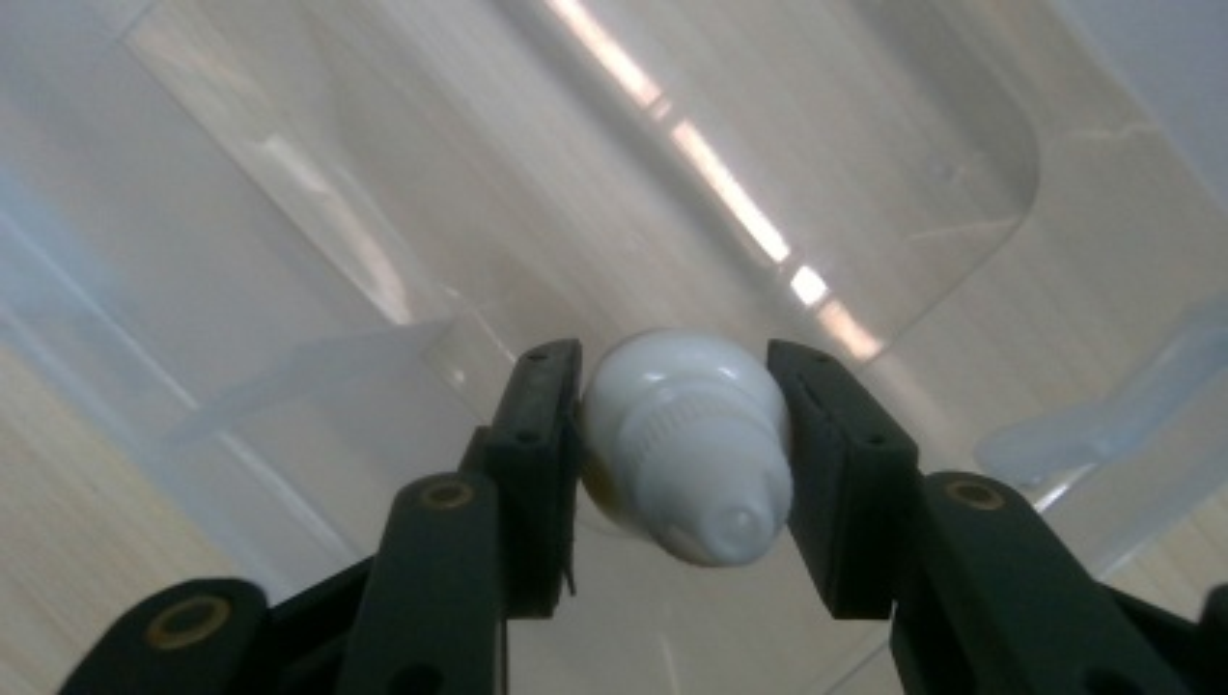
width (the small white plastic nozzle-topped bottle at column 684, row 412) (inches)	1.1
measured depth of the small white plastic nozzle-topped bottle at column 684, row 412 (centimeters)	7.7
